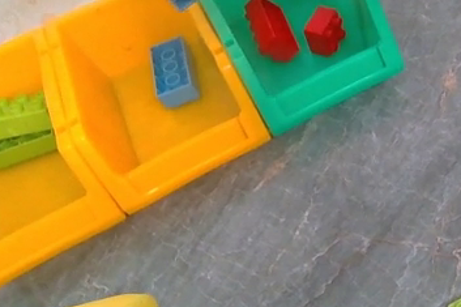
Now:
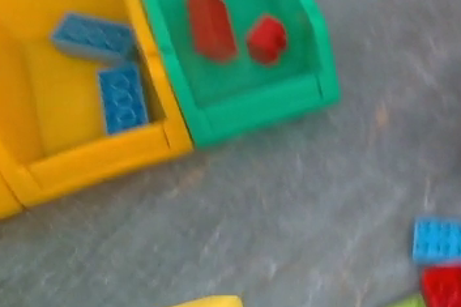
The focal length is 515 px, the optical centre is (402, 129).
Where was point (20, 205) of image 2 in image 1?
[122, 212]
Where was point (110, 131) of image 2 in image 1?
[193, 133]
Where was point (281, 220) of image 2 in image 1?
[366, 195]
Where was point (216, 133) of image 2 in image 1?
[289, 119]
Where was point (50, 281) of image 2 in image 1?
[158, 283]
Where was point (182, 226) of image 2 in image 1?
[271, 216]
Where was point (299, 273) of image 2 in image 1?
[393, 243]
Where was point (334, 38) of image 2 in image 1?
[391, 19]
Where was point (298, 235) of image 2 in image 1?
[385, 207]
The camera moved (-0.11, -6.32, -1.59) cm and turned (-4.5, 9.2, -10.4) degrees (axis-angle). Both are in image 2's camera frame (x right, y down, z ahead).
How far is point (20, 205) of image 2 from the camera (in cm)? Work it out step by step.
Match in image 1: (122, 212)
Lens distortion: too large to triangulate
Depth by eye: about 35.7 cm
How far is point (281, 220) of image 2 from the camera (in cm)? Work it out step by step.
Match in image 1: (366, 195)
Lens distortion: small
With the camera's turn undone = (366, 195) rotated by (4.5, -9.2, 10.4) degrees = (274, 140)
Shift in y = 140 - 220 = -80 px
Pixels from centre = 140 - 129 = 11 px
Depth = (focal length * move down - pixels from centre * move ahead) / shift = (515 * (-6.32) - 11 * (-1.59)) / (-80) = (-3254.8 - (-17.49)) / (-80) = -3237.31 / (-80) = 40.5 cm
